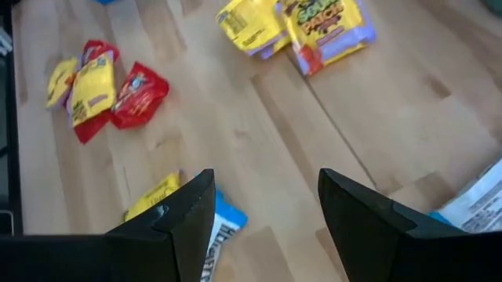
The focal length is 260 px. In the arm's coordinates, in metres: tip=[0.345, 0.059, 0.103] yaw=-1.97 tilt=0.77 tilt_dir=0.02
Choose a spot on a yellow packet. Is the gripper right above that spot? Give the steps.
Yellow packet: at (92, 95)
Spot straight below the gripper: (313, 203)
Error right in the picture ~ -0.228 m
Error up in the picture ~ 0.122 m
Picture right, in the arm's axes = (cos(yaw), sin(yaw)) = (cos(-1.97), sin(-1.97)) = (-0.389, -0.921)
Picture up, in the arm's axes = (-sin(yaw), cos(yaw)) = (0.921, -0.389)
Move = error right * picture right + error up * picture up = -0.228 * (-0.389, -0.921) + 0.122 * (0.921, -0.389) = (0.201, 0.163) m
New position = tip + move = (0.345, 0.059) + (0.201, 0.163) = (0.546, 0.222) m
Distance to move = sqrt(0.201**2 + 0.163**2) = 0.259 m
Lined up (within 0.02 m)? 0.259 >= 0.02, so no
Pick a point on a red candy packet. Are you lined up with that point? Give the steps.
Red candy packet: at (145, 88)
Spot straight below the gripper: (313, 203)
Error right in the picture ~ -0.170 m
Error up in the picture ~ 0.127 m
Picture right, in the arm's axes = (cos(yaw), sin(yaw)) = (cos(-1.97), sin(-1.97)) = (-0.389, -0.921)
Picture up, in the arm's axes = (-sin(yaw), cos(yaw)) = (0.921, -0.389)
Move = error right * picture right + error up * picture up = -0.170 * (-0.389, -0.921) + 0.127 * (0.921, -0.389) = (0.183, 0.107) m
New position = tip + move = (0.345, 0.059) + (0.183, 0.107) = (0.528, 0.166) m
Distance to move = sqrt(0.183**2 + 0.107**2) = 0.212 m
Lined up (within 0.02 m)? 0.212 >= 0.02, so no
